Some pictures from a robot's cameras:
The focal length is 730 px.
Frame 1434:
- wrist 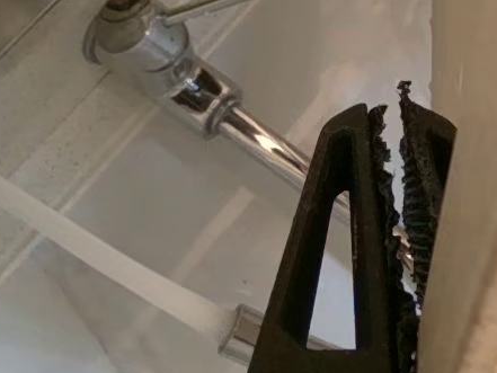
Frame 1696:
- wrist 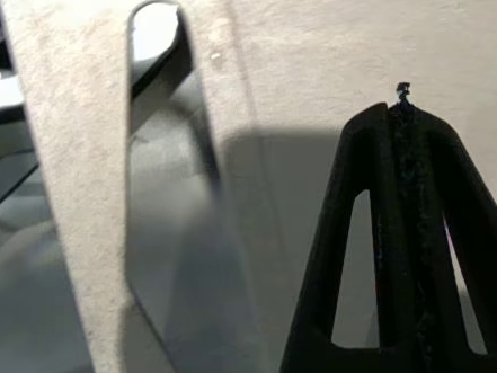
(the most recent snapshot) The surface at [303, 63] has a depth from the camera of 0.210 meters.
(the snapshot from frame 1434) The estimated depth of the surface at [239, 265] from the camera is 0.513 meters.
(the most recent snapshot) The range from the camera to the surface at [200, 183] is 0.220 meters.
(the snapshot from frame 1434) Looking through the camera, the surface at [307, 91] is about 0.546 meters away.
